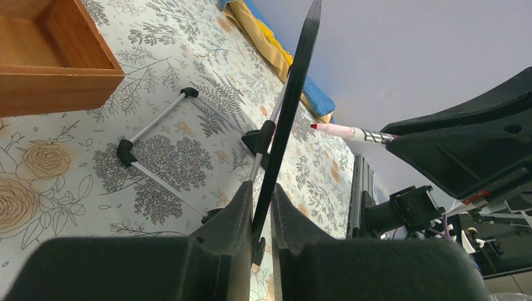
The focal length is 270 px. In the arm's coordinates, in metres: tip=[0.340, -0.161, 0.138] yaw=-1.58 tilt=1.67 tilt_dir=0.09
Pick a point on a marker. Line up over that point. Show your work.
Marker: at (355, 134)
Going straight down, the gripper lands at: (147, 262)
Error right in the image ~ 0.051 m
Error up in the image ~ 0.056 m
Image right, in the arm's axes = (cos(yaw), sin(yaw)) = (cos(-1.58), sin(-1.58)) = (-0.009, -1.000)
Image up, in the arm's axes = (-sin(yaw), cos(yaw)) = (1.000, -0.009)
Move = error right * image right + error up * image up = 0.051 * (-0.009, -1.000) + 0.056 * (1.000, -0.009) = (0.056, -0.052) m
Target = tip + move = (0.340, -0.161) + (0.056, -0.052) = (0.396, -0.213) m
Length of the move = sqrt(0.056**2 + (-0.052)**2) = 0.076 m
Lined up to begin with (within 0.02 m)? 0.076 >= 0.02, so no
